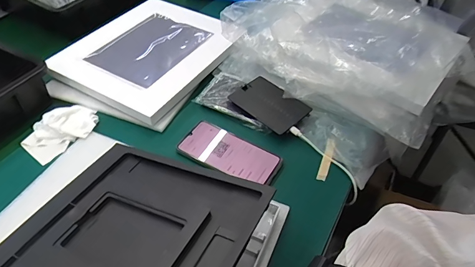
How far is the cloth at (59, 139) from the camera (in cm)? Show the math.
Opposite edges: (29, 154), (95, 110)
Real size parallel to the image plane ≈ 12.4 cm
Apparent size = √((95 − 29)² + (154 − 110)²) = 79 px
Focal length ≈ 350 px
Depth = focal length × real size / apparent size = 350 × 12.4 / 79 = 54.9 cm
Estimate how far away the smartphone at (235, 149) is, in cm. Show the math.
Opposite edges: (188, 134), (273, 176)
Real size parallel to the image plane ≈ 14.4 cm
Apparent size = √((273 − 188)² + (176 − 134)²) = 95 px
Depth = focal length × real size / apparent size = 350 × 14.4 / 95 = 53.1 cm
